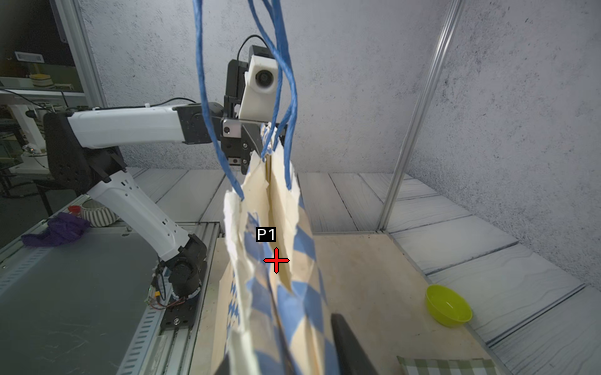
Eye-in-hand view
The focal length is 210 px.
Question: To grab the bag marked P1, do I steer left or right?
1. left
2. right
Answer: 1. left

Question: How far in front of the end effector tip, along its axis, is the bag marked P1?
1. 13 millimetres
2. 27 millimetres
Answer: 1. 13 millimetres

